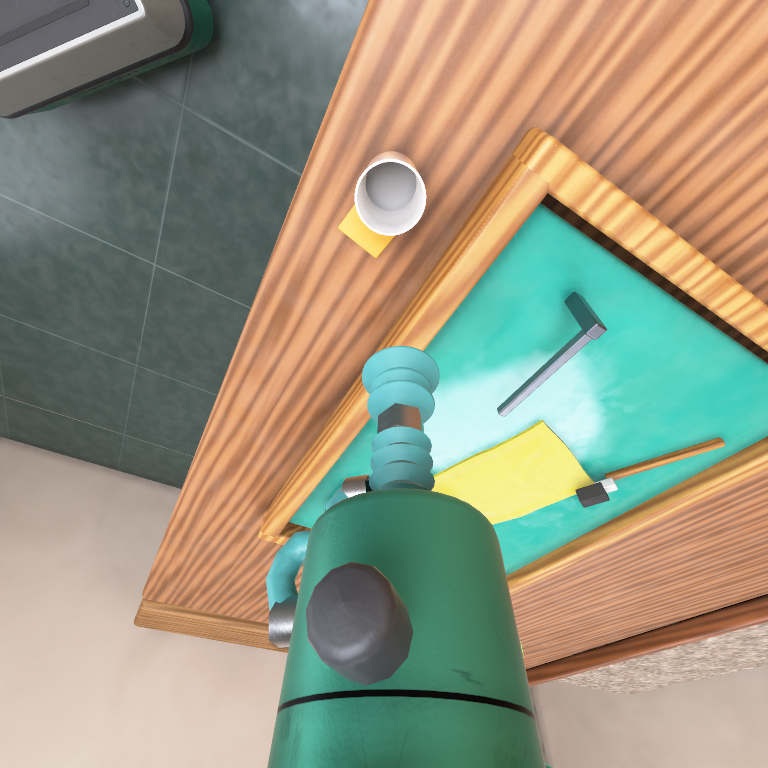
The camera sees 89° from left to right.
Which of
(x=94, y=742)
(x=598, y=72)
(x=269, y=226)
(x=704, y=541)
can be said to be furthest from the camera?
(x=94, y=742)

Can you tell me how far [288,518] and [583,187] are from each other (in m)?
0.590

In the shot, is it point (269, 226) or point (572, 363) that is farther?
point (269, 226)

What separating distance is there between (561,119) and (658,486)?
1.779 ft

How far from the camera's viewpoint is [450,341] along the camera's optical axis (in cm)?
42.7

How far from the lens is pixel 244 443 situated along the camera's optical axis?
59.3cm

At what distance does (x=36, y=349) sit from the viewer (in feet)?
4.570

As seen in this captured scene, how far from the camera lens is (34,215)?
108.2cm

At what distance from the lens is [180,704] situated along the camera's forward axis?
1444mm

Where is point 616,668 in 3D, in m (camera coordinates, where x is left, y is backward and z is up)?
(-0.810, -1.350, -0.991)

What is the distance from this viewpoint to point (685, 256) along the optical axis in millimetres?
334

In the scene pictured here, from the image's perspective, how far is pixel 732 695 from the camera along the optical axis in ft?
4.854

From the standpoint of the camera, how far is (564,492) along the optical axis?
0.603 m

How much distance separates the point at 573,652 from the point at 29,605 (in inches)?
75.30

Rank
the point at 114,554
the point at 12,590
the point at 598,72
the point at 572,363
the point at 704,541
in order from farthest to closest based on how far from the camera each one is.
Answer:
the point at 114,554 > the point at 12,590 > the point at 704,541 > the point at 572,363 > the point at 598,72

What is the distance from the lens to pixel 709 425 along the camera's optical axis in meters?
0.505

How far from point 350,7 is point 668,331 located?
2.921 feet

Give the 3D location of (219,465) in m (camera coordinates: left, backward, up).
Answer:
(0.268, -0.631, -0.133)

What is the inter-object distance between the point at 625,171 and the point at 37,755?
205.9 centimetres

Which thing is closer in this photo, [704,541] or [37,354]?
[704,541]

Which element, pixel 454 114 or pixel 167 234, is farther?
pixel 167 234

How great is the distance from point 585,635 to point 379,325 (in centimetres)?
121.0

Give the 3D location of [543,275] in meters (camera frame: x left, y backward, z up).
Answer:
(-0.154, -0.374, 0.105)
